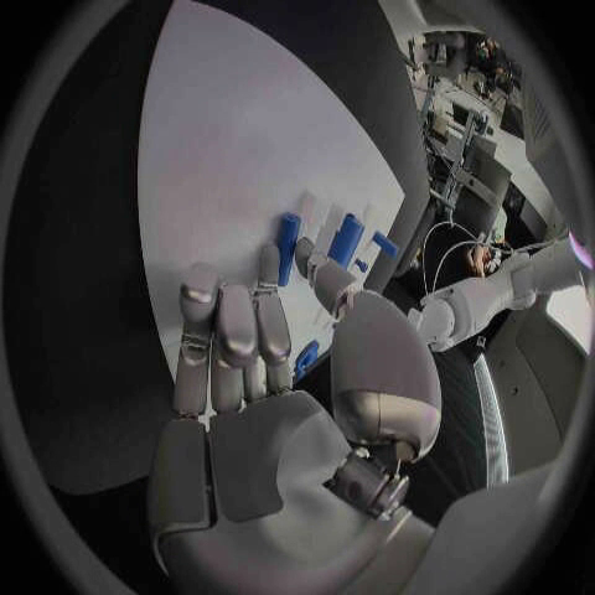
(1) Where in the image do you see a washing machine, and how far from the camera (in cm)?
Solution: not found
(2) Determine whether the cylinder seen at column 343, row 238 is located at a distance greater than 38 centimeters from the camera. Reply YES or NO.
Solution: NO
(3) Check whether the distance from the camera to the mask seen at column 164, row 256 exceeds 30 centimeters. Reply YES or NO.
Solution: not in this picture
